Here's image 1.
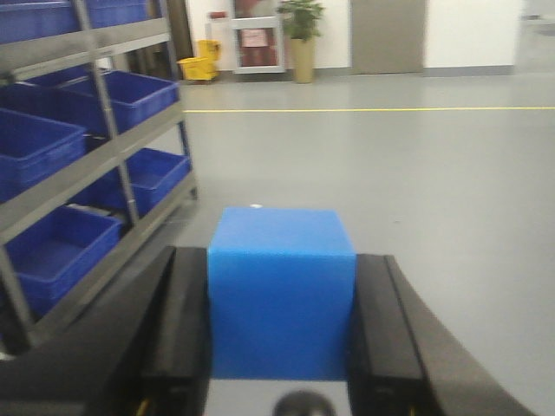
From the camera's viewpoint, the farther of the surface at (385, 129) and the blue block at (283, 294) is the surface at (385, 129).
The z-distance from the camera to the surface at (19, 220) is 4 feet.
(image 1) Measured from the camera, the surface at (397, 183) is 8 feet away.
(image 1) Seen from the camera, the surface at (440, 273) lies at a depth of 6 feet.
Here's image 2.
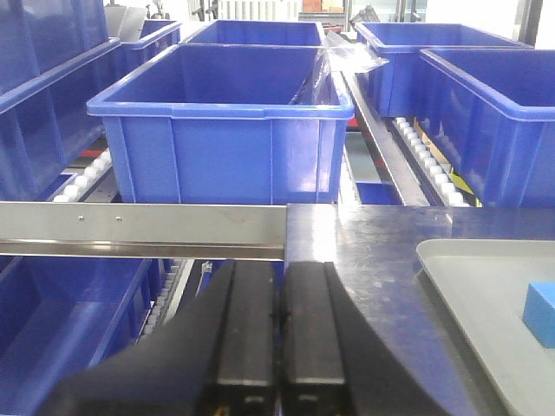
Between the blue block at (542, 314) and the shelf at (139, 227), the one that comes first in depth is the blue block.
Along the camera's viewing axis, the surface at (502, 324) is 1 foot out.
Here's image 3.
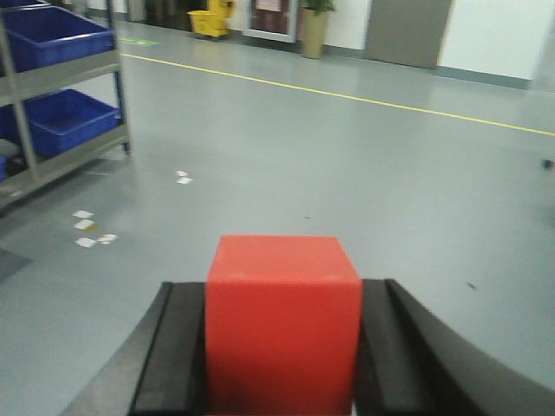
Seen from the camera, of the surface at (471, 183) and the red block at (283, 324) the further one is the surface at (471, 183).
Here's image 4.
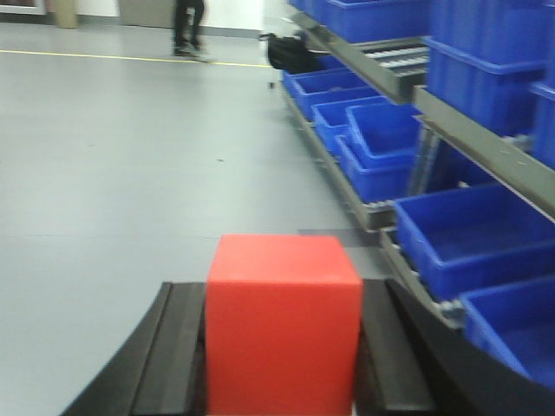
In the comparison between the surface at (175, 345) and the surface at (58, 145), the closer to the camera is the surface at (175, 345).
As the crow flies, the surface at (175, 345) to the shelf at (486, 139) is 3 feet.
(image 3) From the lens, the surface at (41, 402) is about 4 feet away.
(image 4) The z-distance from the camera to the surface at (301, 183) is 7 feet.
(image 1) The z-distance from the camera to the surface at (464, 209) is 7 feet.
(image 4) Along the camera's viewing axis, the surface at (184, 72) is 12 feet out.
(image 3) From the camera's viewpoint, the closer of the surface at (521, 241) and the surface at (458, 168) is the surface at (521, 241).
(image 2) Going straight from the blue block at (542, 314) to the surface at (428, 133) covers 2 feet.
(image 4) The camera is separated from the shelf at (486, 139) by 3 feet.
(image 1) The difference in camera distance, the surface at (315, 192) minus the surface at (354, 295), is 7 feet.
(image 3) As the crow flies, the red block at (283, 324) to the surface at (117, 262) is 5 feet.
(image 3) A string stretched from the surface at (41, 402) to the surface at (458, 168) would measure 7 feet.
